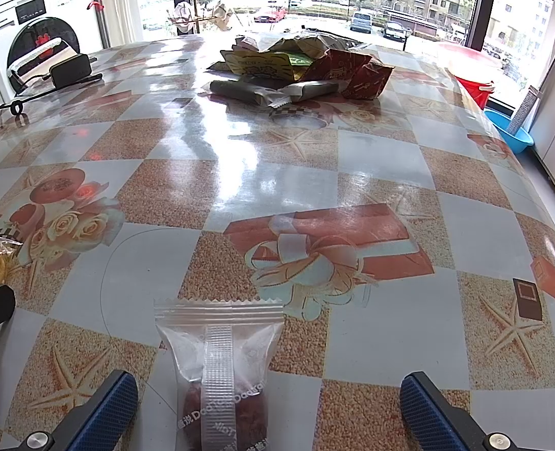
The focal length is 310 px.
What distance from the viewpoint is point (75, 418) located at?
6.4cm

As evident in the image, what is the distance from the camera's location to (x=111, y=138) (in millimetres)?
235

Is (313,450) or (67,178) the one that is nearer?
(313,450)

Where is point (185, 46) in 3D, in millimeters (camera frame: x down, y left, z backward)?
(-310, 148, -456)

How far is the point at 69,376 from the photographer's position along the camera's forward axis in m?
0.100

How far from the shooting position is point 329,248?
151 millimetres

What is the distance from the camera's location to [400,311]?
128mm

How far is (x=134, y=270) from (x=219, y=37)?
513 millimetres

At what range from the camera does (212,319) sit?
0.361 feet

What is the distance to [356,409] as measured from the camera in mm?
98

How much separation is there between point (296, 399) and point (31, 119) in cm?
44.3

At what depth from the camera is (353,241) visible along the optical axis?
0.155 meters

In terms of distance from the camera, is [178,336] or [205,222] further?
[205,222]

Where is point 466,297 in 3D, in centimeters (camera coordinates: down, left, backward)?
(3.1, -9.4, -13.3)

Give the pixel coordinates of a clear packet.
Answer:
(226, 409)

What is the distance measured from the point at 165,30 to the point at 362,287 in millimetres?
2226

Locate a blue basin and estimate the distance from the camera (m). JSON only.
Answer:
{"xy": [511, 131], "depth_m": 1.415}

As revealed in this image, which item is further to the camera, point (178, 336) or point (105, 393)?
point (178, 336)

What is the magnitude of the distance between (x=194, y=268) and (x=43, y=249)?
0.100m
